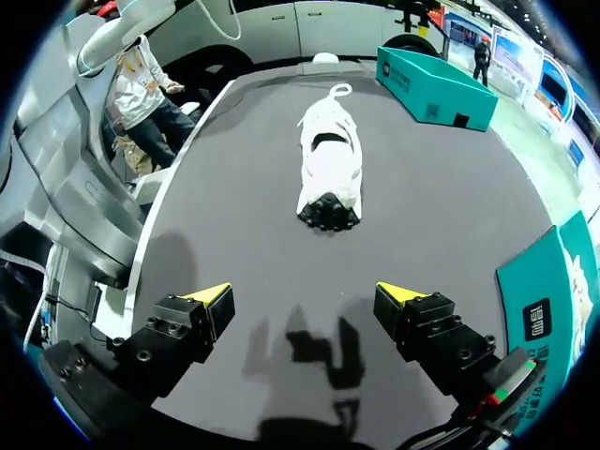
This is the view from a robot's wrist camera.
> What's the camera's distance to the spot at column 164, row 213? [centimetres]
About 33.7 centimetres.
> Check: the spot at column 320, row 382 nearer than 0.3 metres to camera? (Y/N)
Y.
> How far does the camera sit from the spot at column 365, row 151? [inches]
About 14.2 inches.
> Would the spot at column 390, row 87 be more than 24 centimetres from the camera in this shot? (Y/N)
Y.
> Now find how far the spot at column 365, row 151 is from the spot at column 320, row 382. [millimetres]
About 384 millimetres.
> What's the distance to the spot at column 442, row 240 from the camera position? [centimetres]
About 24.4 centimetres.
